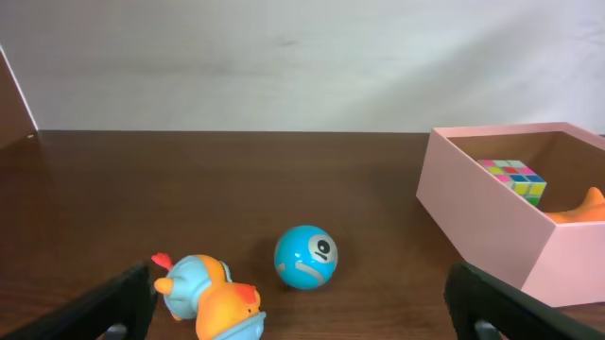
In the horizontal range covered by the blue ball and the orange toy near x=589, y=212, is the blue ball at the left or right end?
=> Left
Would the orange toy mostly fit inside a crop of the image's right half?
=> Yes
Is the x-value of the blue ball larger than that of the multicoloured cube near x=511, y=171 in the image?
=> No
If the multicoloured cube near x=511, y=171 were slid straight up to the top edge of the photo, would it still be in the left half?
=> No
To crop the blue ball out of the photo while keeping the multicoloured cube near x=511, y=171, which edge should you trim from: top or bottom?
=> Bottom
